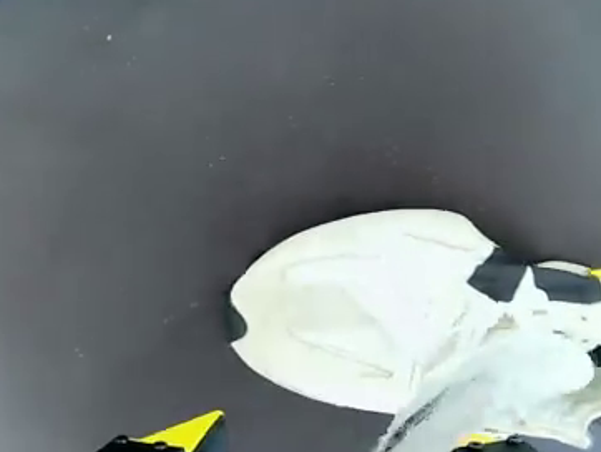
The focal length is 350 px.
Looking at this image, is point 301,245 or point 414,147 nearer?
point 301,245

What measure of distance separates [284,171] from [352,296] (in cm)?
8.9

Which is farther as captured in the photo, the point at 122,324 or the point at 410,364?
the point at 122,324

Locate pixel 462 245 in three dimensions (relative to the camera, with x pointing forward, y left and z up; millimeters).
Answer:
(163, -81, -8)

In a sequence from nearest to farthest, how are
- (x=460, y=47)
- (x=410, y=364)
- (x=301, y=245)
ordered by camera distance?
(x=410, y=364), (x=301, y=245), (x=460, y=47)

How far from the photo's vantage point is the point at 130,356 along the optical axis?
0.215 m

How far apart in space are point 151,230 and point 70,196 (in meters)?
0.070

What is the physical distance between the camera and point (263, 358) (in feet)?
0.506

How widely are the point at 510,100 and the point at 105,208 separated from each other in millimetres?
276

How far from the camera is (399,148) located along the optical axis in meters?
0.201

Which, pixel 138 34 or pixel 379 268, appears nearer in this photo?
pixel 379 268

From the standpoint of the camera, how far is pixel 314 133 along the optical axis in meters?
0.201

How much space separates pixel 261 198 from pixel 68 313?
0.166 meters

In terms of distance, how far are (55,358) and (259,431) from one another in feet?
0.574

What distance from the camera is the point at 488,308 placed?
134 mm

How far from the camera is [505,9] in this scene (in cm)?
18.9

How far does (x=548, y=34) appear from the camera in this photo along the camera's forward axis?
189mm

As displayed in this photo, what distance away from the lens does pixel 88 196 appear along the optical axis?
205mm

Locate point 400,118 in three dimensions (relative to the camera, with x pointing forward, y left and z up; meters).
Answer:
(0.199, -0.059, 0.066)

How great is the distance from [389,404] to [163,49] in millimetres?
244

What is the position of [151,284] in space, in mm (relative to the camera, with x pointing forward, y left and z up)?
(210, 96, -35)

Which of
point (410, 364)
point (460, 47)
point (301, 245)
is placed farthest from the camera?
point (460, 47)

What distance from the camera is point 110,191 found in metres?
0.205
